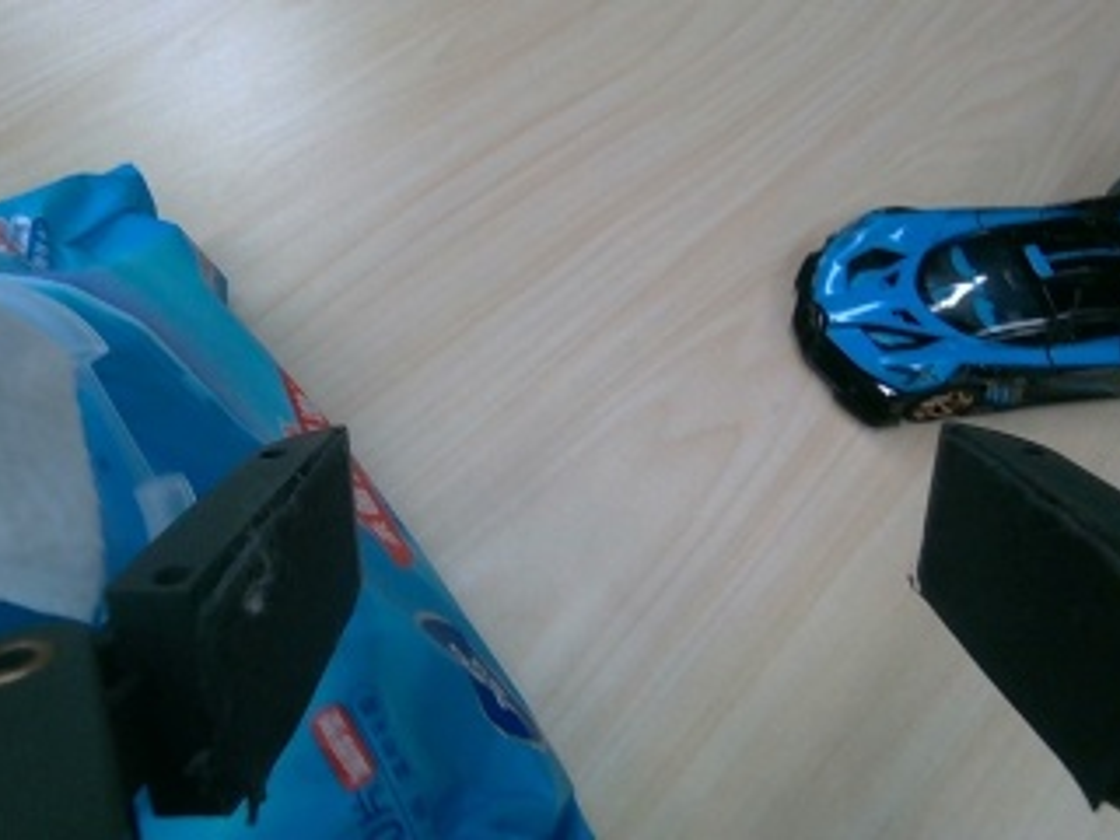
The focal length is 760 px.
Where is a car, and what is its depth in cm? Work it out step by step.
Position in the image: (978, 306)
Opposite edges: (1043, 209), (1055, 401)
Span in pixels = sqrt((1055 - 1043)**2 + (401 - 209)**2) = 192 px
Real span ~ 6.1 cm
Distance = focal length * real span / span in pixels = 760 * 6.1 / 192 = 24.1 cm
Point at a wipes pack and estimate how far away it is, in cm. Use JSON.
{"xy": [54, 386], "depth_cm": 11.3}
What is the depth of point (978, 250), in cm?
23.6
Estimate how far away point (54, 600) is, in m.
0.101
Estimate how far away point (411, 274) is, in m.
0.247
